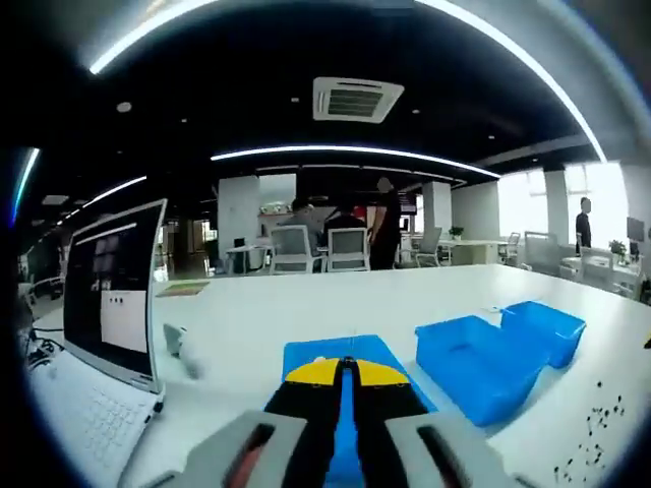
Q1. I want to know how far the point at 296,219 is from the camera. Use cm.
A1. Around 227.1 centimetres.

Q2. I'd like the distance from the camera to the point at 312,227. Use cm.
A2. 226.6 centimetres.

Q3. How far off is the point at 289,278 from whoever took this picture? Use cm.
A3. 89.2 centimetres.

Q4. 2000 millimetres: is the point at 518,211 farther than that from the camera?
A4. Yes.

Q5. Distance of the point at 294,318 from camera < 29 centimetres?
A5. No.

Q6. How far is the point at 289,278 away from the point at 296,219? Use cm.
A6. Close to 150.8 centimetres.

